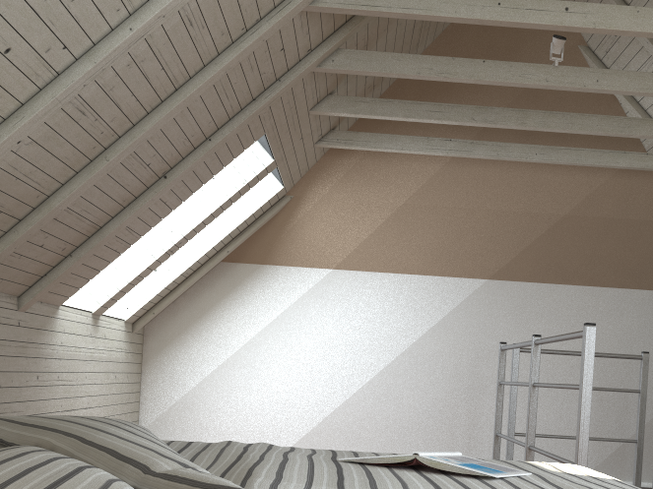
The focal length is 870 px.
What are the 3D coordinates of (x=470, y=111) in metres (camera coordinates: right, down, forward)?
(0.70, -0.64, 4.32)

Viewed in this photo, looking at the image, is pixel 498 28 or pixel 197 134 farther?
pixel 498 28

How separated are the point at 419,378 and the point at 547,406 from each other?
33.9 inches

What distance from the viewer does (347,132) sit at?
494 cm

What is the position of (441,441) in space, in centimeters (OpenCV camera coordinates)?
(74, 127, 547)

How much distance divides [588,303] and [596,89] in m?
2.22

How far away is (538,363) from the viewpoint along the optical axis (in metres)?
3.36

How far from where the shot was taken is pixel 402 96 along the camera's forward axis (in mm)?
5106

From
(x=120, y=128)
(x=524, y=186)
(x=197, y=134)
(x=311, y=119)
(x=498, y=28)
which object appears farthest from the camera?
(x=524, y=186)

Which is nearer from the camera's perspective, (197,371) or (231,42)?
(231,42)

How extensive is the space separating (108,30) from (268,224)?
3.14 m

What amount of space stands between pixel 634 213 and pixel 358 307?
1.83m

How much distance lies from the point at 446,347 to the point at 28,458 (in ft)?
15.5

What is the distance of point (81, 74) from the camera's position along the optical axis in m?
2.43

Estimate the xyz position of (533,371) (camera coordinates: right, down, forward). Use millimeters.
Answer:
(818, 496, 3356)

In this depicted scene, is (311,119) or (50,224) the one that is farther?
(311,119)

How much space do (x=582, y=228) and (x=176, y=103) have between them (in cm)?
318

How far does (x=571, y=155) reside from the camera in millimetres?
4886

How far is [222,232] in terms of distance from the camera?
17.1 ft

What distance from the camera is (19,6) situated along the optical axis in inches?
82.0

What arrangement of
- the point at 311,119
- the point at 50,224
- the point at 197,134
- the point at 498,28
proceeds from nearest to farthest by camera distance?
the point at 50,224, the point at 197,134, the point at 311,119, the point at 498,28

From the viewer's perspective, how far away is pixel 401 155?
207 inches

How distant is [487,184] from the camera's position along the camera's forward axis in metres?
5.32
